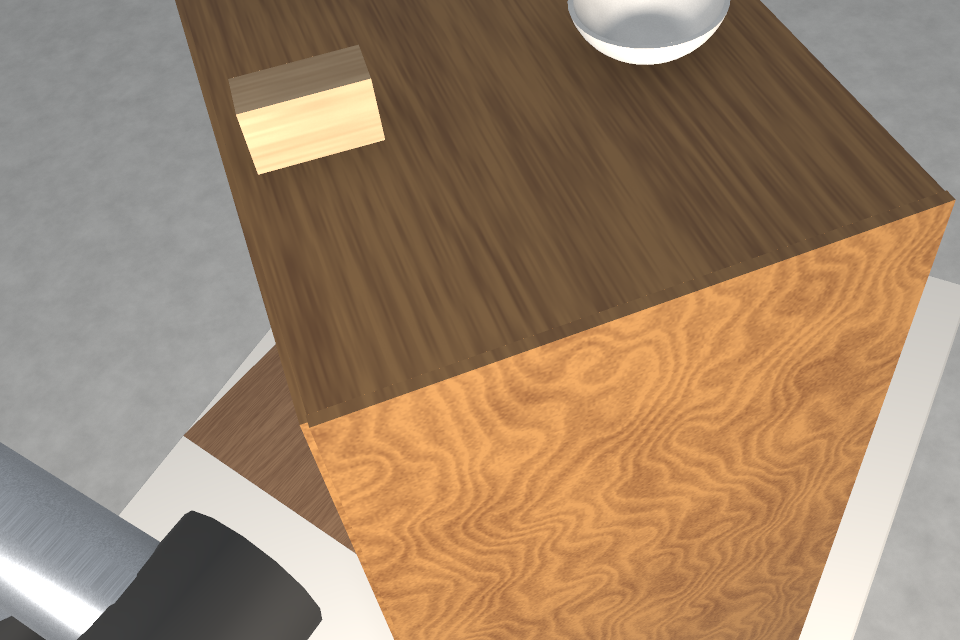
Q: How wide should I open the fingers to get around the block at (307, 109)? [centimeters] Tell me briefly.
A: roughly 6.8 centimetres
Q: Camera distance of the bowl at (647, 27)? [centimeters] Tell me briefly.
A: Maybe 56.7 centimetres.
